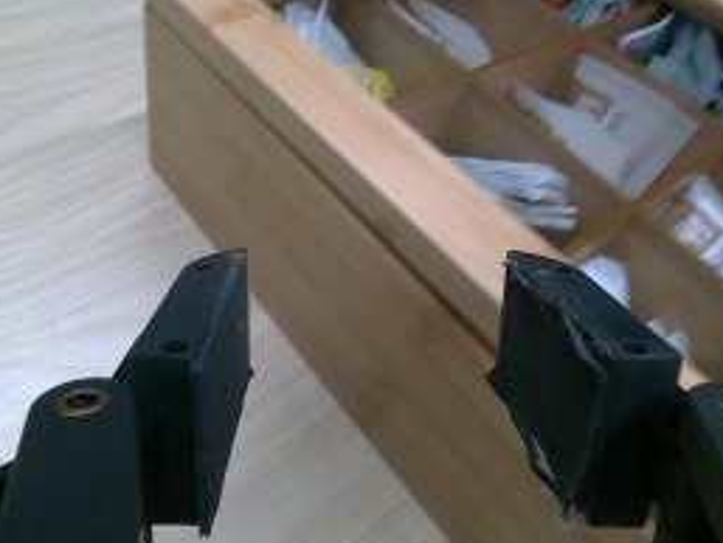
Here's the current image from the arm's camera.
**Is point [609, 277] more in the foreground than point [603, 431]? (Y/N)**
N.

**If I drew a straight line from point [555, 60] to point [713, 454], how long would it be?**
8.1 inches.

**Say how far point [603, 431] is from point [603, 474].**
0.2 inches.

**closer to camera: point [603, 474] or point [561, 209]?**
Point [603, 474].

**Can you tell how far point [701, 535] is from the camera?**
2.7 inches.

**Estimate depth: point [713, 454].**
2.5 inches.

**depth of point [555, 60]**
9.4 inches.

